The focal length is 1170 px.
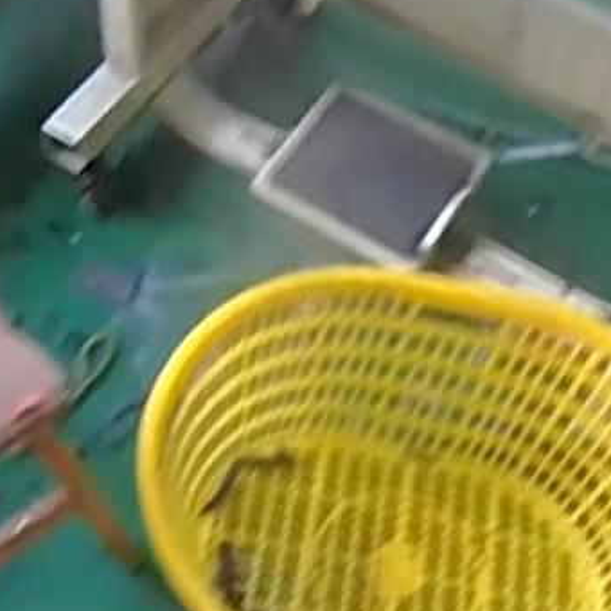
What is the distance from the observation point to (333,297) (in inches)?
49.49

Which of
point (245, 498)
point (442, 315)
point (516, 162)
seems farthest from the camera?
point (516, 162)

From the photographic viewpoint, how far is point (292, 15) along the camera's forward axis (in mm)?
1585

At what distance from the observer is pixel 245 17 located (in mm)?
1556

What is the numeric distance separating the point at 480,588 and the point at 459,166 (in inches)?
20.18

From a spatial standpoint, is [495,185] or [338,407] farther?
[495,185]

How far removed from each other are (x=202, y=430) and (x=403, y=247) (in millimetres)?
357

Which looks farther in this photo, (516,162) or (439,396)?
(516,162)

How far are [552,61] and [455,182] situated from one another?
194 millimetres

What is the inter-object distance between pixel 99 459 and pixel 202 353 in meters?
0.326

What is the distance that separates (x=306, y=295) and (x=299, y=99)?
1.439 ft

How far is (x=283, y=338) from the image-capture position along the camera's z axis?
50.85 inches

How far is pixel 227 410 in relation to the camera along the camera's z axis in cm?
133.4

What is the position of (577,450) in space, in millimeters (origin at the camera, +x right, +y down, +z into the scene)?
(314, 167, 1369)

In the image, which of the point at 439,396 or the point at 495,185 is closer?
the point at 439,396

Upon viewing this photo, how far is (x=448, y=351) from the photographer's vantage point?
133.1 centimetres

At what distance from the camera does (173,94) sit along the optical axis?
152.7 centimetres

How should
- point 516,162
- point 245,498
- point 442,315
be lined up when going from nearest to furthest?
point 442,315 → point 245,498 → point 516,162

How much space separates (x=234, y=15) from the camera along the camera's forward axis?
1.536 metres

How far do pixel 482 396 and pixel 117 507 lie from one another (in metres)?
0.462

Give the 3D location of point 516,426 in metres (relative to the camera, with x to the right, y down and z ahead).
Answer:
(0.248, 0.143, 1.395)

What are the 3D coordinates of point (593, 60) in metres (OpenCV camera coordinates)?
(0.318, -0.270, 1.327)

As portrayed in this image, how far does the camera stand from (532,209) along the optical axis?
1.615 meters
